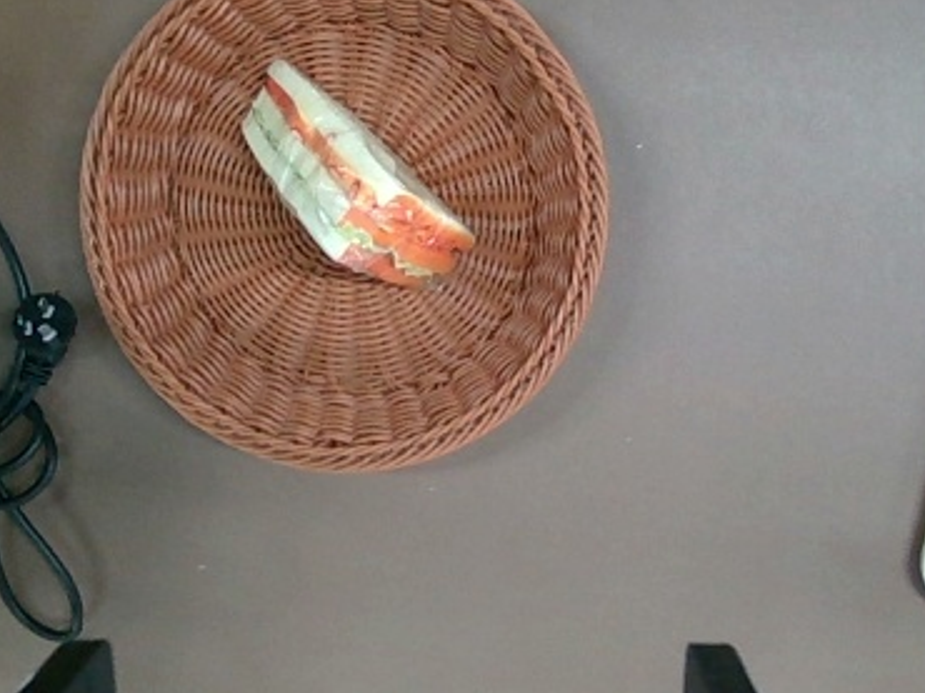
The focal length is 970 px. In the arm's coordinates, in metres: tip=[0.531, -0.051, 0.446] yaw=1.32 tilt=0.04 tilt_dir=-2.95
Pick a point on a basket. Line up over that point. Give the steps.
Basket: at (313, 366)
Spot straight below the gripper: (467, 343)
Offset right in the picture ≈ -0.093 m
Offset up in the picture ≈ -0.015 m
Picture right, in the arm's axes = (cos(yaw), sin(yaw)) = (cos(1.32), sin(1.32)) = (0.248, 0.969)
Picture up, in the arm's axes = (-sin(yaw), cos(yaw)) = (-0.969, 0.248)
Move = offset right × picture right + offset up × picture up = -0.093 × (0.248, 0.969) + (-0.015) × (-0.969, 0.248) = (-0.009, -0.094) m
New position = tip + move = (0.531, -0.051) + (-0.009, -0.094) = (0.522, -0.145) m
Distance to move = √((-0.009)² + (-0.094)²) = 0.094 m
Lined up to begin with (within 0.02 m)? 0.094 ≥ 0.02, so no
